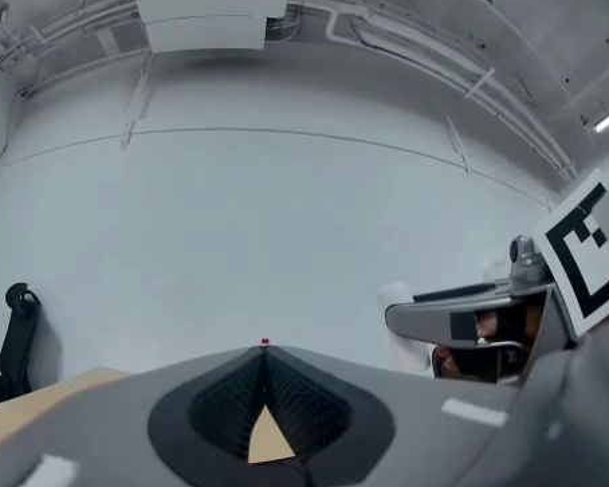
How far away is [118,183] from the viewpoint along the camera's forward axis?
0.848m

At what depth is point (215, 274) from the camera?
2.875 feet

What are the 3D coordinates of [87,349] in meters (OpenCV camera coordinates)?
(-1.058, 0.539, 0.586)

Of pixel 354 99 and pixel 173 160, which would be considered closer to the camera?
pixel 173 160

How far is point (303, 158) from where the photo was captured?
1188mm

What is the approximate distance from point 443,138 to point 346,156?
1238mm

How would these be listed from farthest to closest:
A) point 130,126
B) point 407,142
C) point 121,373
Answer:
1. point 407,142
2. point 130,126
3. point 121,373

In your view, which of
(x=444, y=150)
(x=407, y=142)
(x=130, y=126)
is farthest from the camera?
(x=444, y=150)

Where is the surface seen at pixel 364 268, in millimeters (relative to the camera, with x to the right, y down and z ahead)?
(323, 135, 1089)

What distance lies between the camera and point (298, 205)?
3.570ft

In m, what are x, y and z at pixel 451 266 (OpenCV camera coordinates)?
(1.016, 0.147, 1.283)

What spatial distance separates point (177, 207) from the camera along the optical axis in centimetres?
91.0

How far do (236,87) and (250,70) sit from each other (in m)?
0.293

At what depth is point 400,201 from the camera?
129.5 cm

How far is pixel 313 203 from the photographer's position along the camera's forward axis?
111.6cm

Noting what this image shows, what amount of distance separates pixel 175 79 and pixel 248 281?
1.693 m

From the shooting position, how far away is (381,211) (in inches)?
48.33

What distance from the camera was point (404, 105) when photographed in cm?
170.4

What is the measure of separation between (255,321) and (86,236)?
1.044m

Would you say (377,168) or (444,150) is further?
(444,150)

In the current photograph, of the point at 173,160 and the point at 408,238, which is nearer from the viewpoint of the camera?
the point at 173,160

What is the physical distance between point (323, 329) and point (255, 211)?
68.5cm

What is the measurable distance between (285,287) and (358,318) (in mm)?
416
